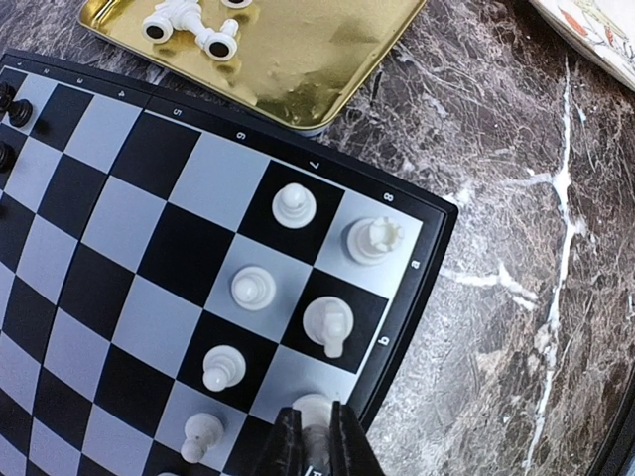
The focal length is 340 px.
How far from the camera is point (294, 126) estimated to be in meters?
0.132

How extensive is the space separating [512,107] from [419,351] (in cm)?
13.7

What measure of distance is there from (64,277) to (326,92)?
145 millimetres

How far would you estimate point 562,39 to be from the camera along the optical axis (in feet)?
0.533

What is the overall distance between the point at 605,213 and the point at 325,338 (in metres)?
0.182

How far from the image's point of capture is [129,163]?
12.8 centimetres

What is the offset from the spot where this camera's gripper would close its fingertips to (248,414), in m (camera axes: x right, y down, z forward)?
(-0.026, 0.014, 0.026)

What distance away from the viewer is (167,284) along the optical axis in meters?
0.123

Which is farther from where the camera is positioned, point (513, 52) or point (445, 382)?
point (513, 52)

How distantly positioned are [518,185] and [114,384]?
0.209 m

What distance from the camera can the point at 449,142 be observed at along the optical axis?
150 millimetres

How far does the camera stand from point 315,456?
0.079m

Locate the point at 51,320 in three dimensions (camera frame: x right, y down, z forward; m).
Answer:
(-0.115, 0.037, 0.119)

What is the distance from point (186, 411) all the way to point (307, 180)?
0.103m

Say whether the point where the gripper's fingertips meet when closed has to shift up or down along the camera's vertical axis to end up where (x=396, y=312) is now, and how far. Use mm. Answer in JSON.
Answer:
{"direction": "up", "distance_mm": 26}

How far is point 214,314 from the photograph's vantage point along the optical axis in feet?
0.402

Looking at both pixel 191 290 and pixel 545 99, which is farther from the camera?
pixel 545 99

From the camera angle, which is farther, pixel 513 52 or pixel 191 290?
pixel 513 52

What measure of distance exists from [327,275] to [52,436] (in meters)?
0.156

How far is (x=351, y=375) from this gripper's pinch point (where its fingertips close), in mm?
32

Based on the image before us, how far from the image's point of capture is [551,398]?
0.451ft

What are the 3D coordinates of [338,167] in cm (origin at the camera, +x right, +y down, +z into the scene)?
(1.2, -2.8, 13.0)

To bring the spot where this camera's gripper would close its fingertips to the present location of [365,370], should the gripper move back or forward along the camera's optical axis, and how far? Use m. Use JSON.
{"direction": "forward", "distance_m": 0.029}

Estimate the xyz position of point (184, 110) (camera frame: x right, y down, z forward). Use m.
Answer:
(-0.053, -0.055, 0.131)

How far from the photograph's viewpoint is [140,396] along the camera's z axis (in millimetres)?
117
